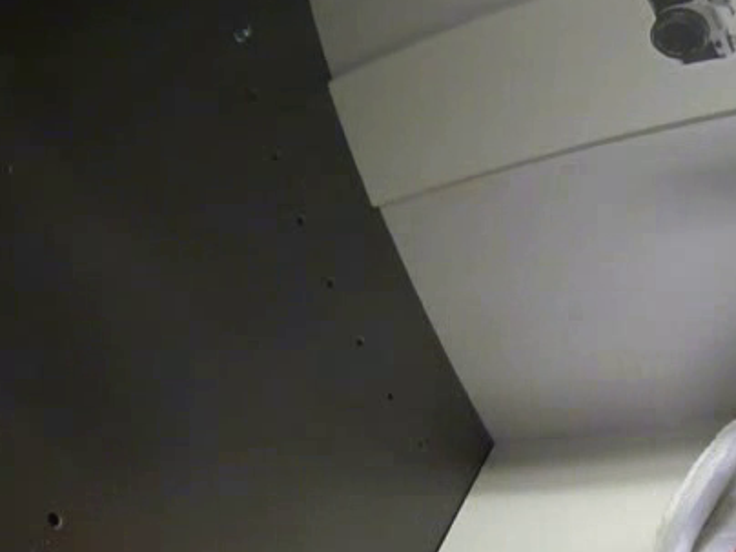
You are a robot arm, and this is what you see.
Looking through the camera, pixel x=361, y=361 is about 27 centimeters away.
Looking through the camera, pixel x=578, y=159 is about 23 centimeters away.
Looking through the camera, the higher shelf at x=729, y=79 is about 19 centimeters away.
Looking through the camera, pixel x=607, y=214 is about 24 centimeters away.
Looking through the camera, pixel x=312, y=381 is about 24 centimeters away.
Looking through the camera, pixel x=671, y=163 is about 21 centimeters away.
